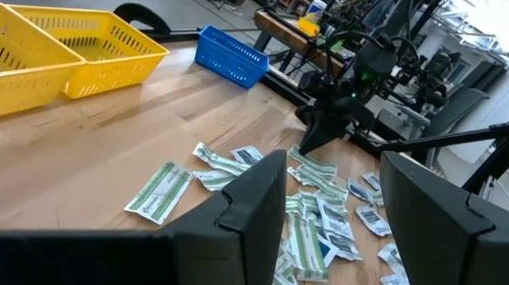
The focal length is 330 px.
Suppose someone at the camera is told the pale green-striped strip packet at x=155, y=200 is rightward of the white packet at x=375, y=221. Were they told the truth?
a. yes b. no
b
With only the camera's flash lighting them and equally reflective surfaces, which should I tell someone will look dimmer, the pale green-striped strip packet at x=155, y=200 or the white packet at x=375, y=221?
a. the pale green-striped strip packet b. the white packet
b
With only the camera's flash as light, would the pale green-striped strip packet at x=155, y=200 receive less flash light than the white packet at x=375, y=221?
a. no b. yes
a
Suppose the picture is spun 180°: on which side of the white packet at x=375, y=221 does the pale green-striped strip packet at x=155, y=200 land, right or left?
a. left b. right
b
